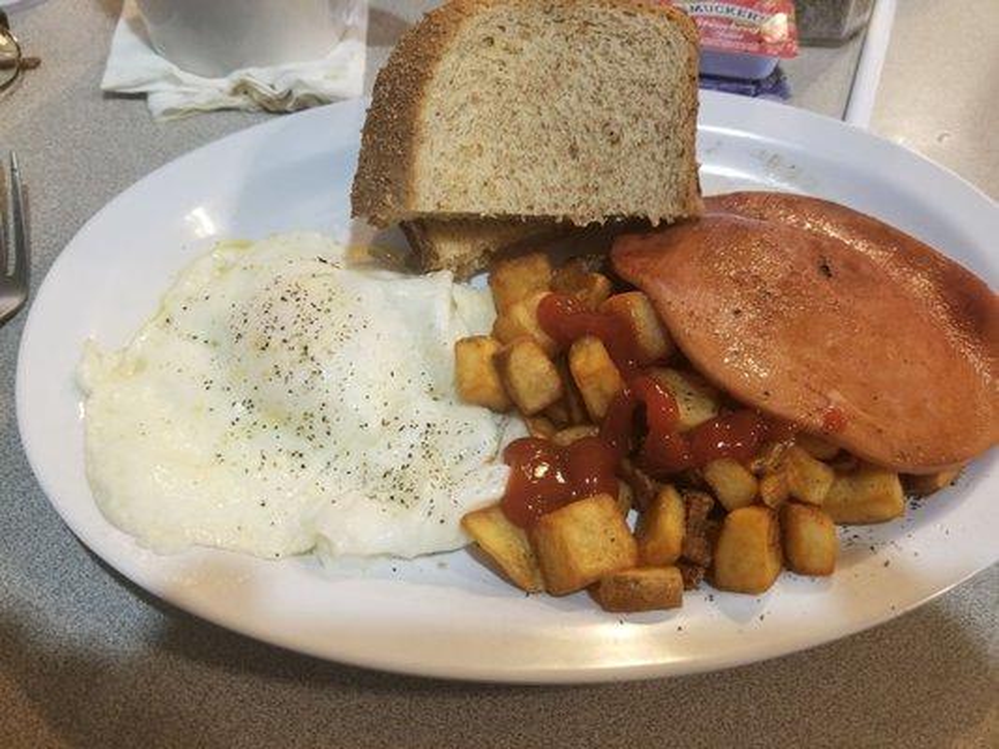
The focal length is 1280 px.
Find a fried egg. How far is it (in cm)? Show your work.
Location: (293, 411)
Opposite edges: (87, 414), (503, 418)
Size in the image = sqrt((503 - 87)^2 + (418 - 414)^2) = 416 px
True size ≈ 12.9 cm
Depth = focal length * true size / size in the image = 1280 * 12.9 / 416 = 39.7 cm
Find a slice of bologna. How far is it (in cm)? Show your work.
Location: (831, 324)
Opposite edges: (621, 238), (996, 407)
Size in the image = sqrt((996 - 621)^2 + (407 - 238)^2) = 411 px
True size ≈ 12.5 cm
Depth = focal length * true size / size in the image = 1280 * 12.5 / 411 = 38.9 cm
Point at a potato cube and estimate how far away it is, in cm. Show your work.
Location: (581, 543)
Opposite edges: (540, 566), (625, 523)
Size in the image = sqrt((625 - 540)^2 + (566 - 523)^2) = 95 px
True size ≈ 2.6 cm
Depth = focal length * true size / size in the image = 1280 * 2.6 / 95 = 35.0 cm
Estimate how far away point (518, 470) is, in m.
0.383
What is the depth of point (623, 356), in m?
0.394
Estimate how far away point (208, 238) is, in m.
0.450
